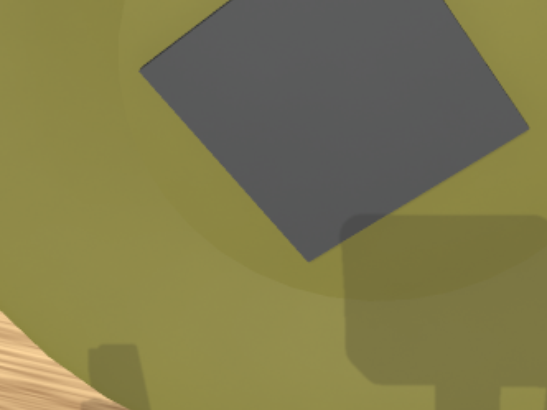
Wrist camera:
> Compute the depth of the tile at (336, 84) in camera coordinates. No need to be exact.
17 cm.
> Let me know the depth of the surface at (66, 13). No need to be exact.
17 cm.
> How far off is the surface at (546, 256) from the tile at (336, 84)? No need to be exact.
7 cm.
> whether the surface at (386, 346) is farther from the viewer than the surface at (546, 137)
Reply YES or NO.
YES.
